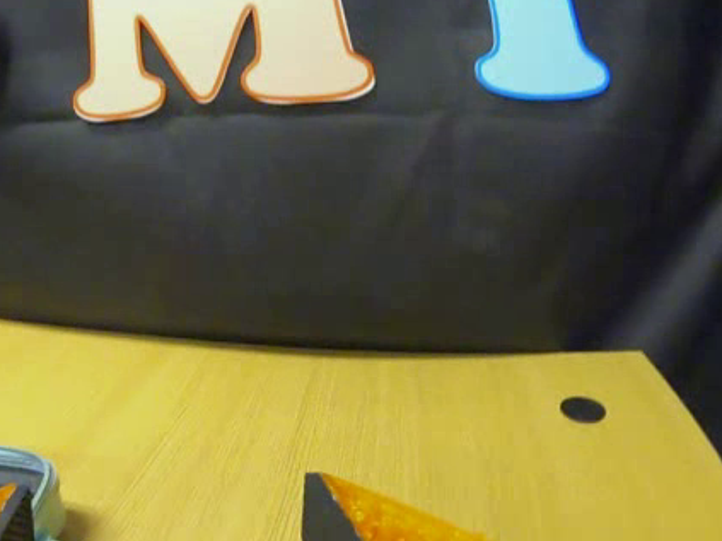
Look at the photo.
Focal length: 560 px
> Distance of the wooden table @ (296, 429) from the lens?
About 52.4 centimeters
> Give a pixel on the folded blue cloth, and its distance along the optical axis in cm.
Not in this picture
